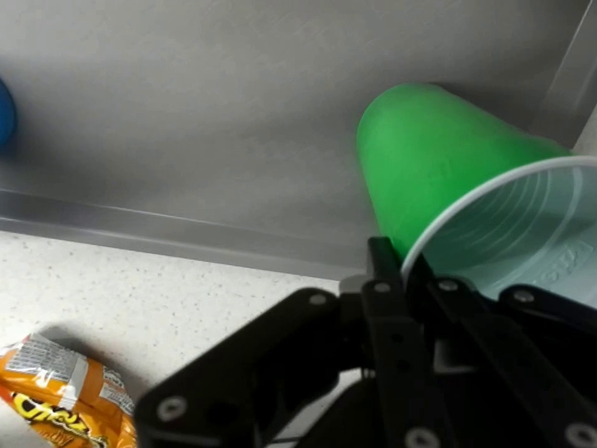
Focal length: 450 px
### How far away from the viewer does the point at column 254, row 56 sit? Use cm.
Estimated at 24.2 cm.

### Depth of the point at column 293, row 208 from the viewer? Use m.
Looks like 0.291 m.

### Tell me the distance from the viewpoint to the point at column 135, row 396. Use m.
I'd estimate 0.393 m.

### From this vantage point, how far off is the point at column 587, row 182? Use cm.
Its depth is about 16.0 cm.

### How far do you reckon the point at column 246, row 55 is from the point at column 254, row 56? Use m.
Just about 0.004 m.

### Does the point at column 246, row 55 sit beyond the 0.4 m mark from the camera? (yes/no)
no

